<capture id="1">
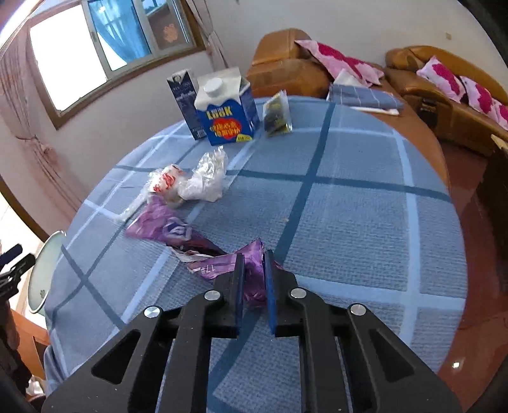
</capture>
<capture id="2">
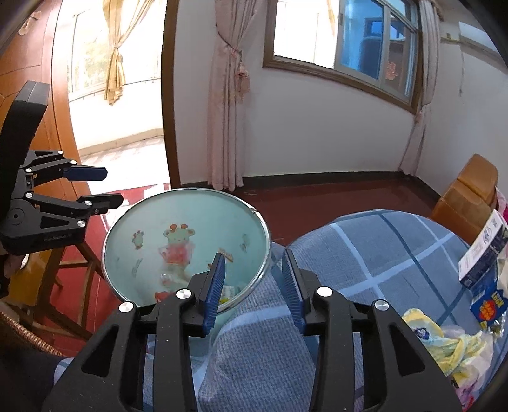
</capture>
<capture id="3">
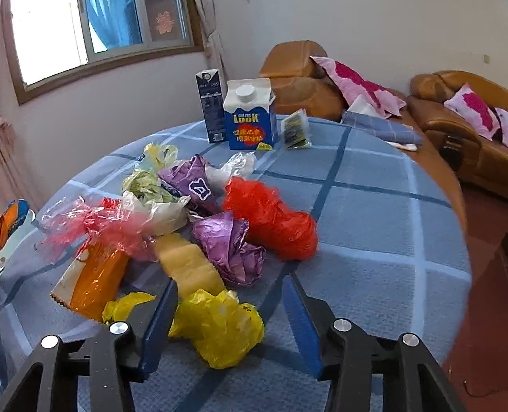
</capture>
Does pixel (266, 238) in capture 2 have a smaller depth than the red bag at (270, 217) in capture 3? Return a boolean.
False
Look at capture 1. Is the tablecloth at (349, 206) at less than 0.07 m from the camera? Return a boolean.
False
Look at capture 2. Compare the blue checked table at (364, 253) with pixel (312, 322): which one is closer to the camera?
pixel (312, 322)
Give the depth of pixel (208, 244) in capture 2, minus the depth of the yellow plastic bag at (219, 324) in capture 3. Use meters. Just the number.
0.267
